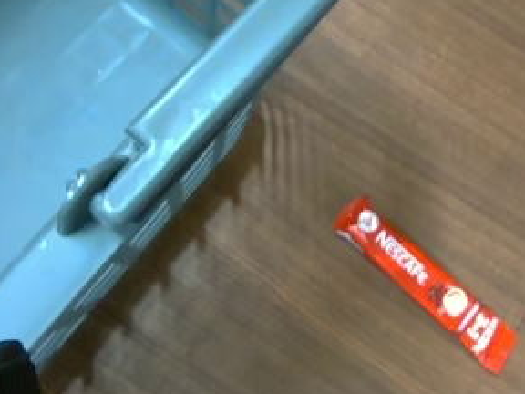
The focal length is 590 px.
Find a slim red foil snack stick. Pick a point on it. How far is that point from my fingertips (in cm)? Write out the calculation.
Where the fingertips would meet: at (327, 373), depth: about 9.5 cm
Slim red foil snack stick: at (394, 254), depth: about 42.1 cm
Forward = object depth - fingertip depth = 42.1 - 9.5 = 32.6 cm
Right of the fingertips: about 4.4 cm
Down from the fingertips: about 3.0 cm
Straight-line distance = sqrt(forward^2 + right^2 + down^2) = sqrt(32.6^2 + 4.4^2 + 3.0^2) = 33.0 cm
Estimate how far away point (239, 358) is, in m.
0.395
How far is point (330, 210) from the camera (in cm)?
43.1
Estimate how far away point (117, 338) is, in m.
0.387
